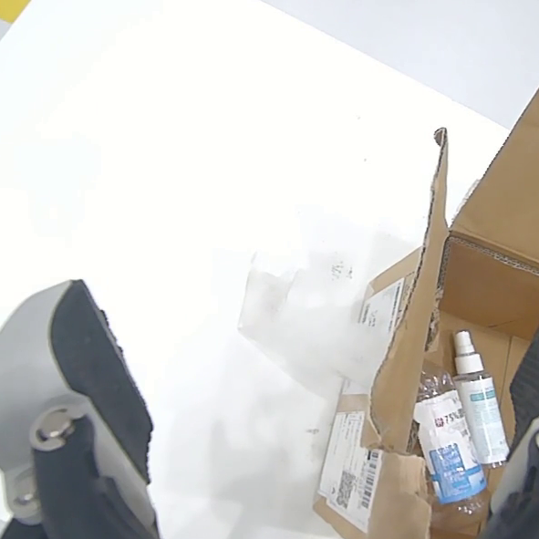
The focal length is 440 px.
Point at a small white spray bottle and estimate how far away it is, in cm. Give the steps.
Pixel: (477, 405)
Endpoints: (458, 332), (498, 464)
Size in pixels = √((498 - 458)² + (464 - 332)²) = 138 px
True size ≈ 13.6 cm
Depth = focal length · true size / size in pixels = 440 · 13.6 / 138 = 43.4 cm
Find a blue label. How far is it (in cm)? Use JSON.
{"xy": [448, 452], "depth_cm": 38.3}
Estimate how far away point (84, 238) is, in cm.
40.1
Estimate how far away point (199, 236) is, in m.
0.431
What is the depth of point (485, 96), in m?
1.445
